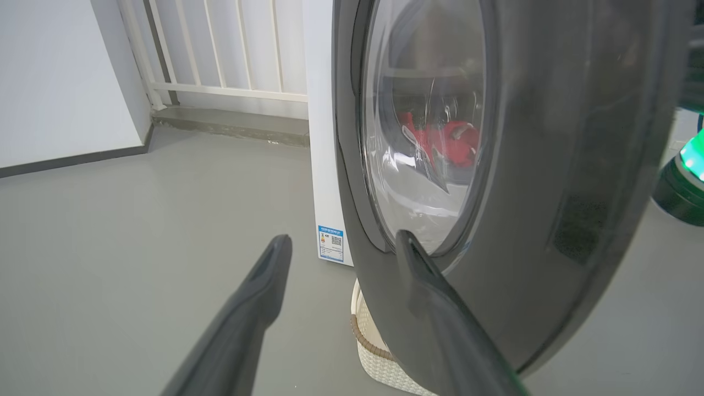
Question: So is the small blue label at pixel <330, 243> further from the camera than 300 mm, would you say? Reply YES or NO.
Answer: YES

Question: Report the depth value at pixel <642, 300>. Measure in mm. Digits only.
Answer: 617

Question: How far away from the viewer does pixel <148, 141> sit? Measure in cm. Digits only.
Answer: 128.2

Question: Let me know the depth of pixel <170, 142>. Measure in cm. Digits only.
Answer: 134.6

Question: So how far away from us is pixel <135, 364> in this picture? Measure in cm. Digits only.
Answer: 47.0

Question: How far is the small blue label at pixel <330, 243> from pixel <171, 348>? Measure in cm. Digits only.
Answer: 37.3

